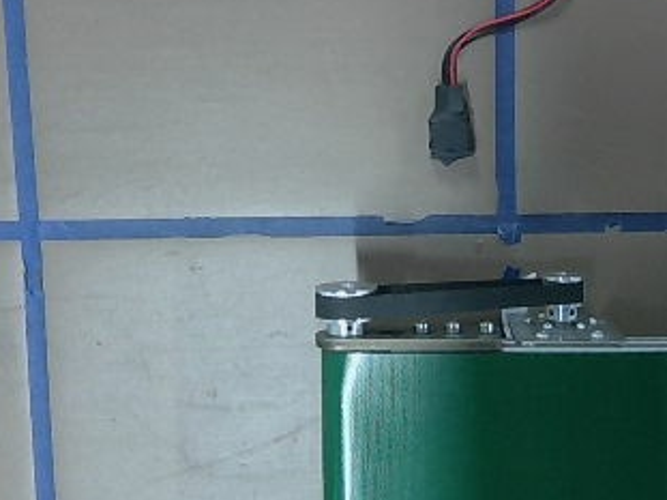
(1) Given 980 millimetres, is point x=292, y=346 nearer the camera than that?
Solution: yes
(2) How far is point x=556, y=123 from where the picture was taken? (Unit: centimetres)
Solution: 48.2 centimetres
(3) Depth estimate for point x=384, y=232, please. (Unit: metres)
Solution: 0.498 metres
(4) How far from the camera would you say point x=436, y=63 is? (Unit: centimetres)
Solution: 48.5 centimetres
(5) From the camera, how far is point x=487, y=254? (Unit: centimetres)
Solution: 49.5 centimetres
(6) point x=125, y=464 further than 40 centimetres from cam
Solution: yes
